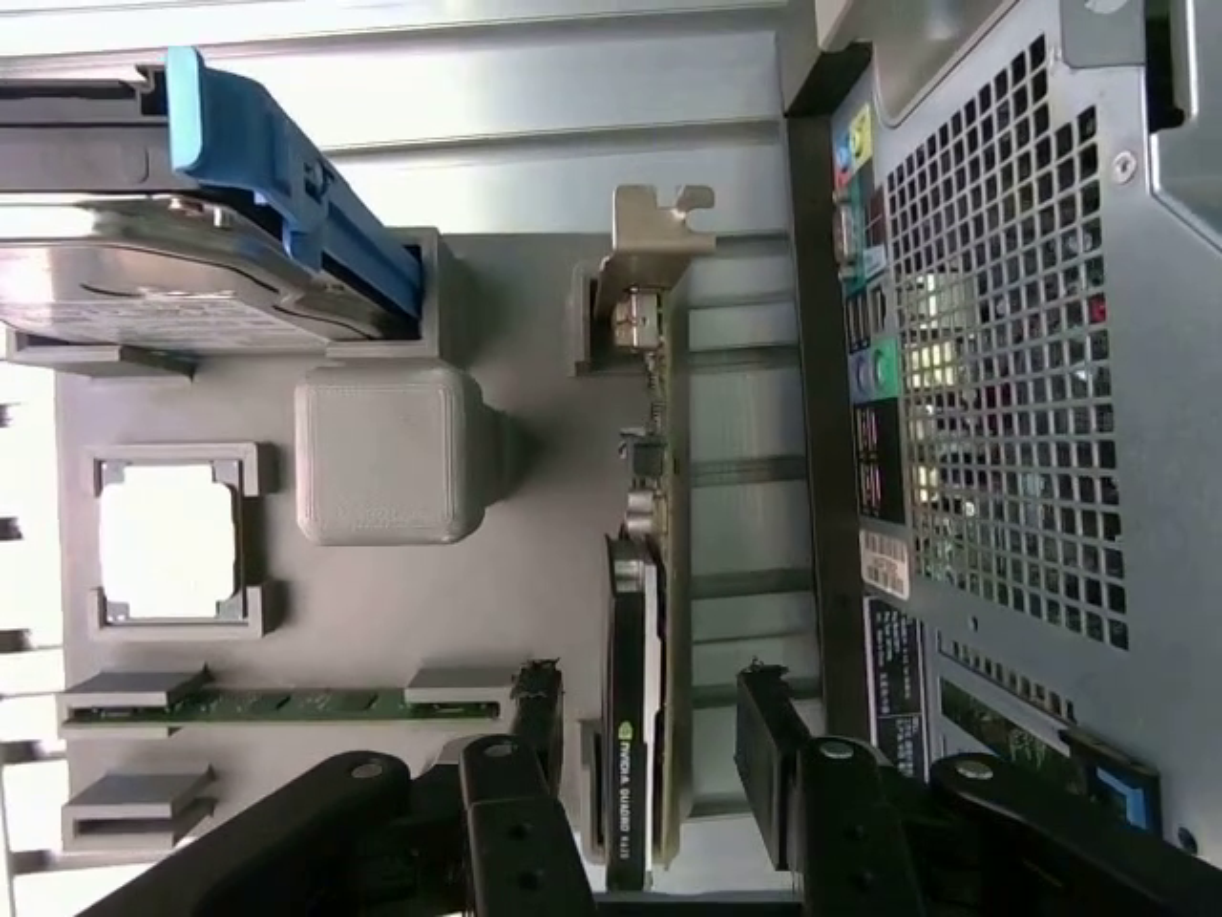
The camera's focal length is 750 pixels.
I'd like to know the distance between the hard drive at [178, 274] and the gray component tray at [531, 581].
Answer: Roughly 0.153 m.
